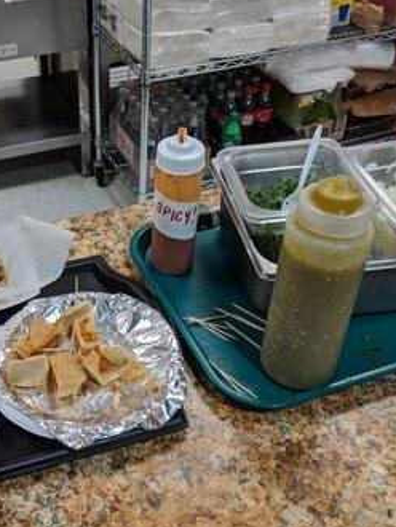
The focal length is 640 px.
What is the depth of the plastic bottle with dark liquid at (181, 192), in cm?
87.4
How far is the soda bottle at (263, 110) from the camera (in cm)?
231.6
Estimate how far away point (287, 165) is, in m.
1.015
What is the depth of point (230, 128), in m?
2.277
